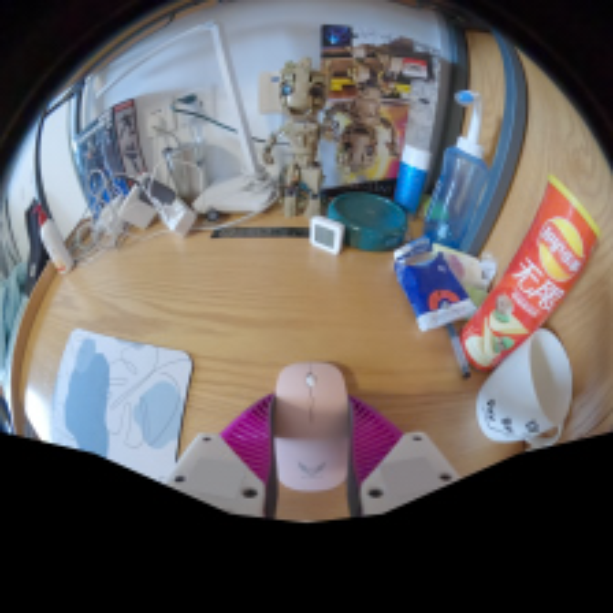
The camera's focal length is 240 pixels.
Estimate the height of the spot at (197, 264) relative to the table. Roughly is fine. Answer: 0 millimeters
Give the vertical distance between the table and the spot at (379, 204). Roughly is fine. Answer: 33 millimeters
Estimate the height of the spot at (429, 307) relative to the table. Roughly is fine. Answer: 18 millimeters
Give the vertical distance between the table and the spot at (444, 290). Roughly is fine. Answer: 25 millimeters
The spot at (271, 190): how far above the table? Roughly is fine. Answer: 26 millimeters
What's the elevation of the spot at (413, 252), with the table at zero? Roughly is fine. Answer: 24 millimeters
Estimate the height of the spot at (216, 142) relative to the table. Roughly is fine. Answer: 111 millimeters
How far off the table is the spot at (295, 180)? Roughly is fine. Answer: 61 millimeters
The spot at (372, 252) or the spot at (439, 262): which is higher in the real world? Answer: the spot at (439, 262)
